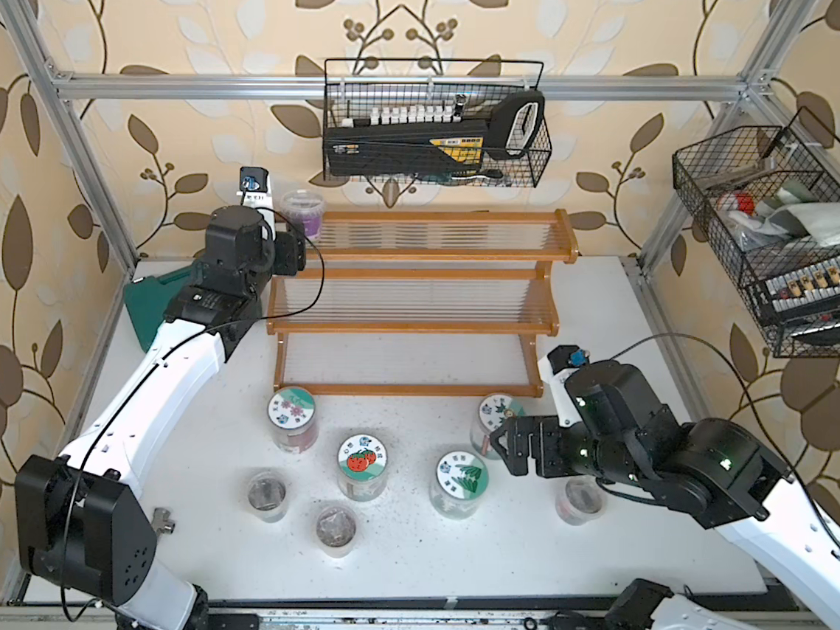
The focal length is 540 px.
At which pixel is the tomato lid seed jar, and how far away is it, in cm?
(361, 459), 84.1 cm
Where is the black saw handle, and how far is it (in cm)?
(508, 105), 84.1 cm
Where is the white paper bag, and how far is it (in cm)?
(830, 223), 64.9 cm
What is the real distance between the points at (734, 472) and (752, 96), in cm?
76.2
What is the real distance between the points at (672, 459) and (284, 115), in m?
0.820
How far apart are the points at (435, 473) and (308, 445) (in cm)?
23.4
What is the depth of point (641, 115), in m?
0.990
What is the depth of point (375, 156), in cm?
86.0
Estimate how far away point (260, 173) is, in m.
0.671
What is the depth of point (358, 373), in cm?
103.9
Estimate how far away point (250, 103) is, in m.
0.975
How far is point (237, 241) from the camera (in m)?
0.590
